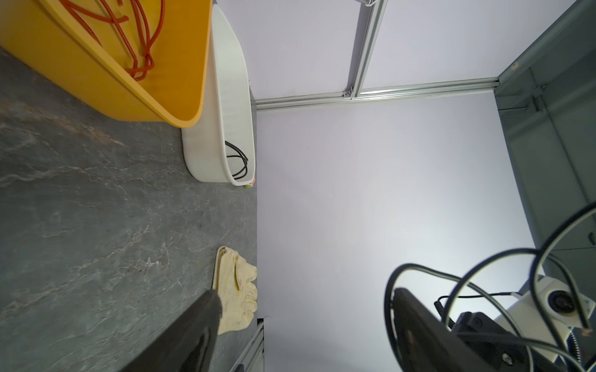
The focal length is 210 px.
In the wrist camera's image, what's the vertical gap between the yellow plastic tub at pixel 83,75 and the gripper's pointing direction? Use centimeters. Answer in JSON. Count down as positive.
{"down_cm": -8.5}
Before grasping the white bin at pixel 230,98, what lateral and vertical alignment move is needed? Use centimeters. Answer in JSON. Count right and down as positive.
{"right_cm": -13.9, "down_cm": -4.0}
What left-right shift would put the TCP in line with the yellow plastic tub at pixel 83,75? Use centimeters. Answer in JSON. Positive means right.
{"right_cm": -13.5}
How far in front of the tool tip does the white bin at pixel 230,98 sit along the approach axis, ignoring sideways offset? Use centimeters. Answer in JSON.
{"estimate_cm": 39.4}
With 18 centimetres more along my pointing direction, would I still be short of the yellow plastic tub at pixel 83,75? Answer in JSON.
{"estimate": false}
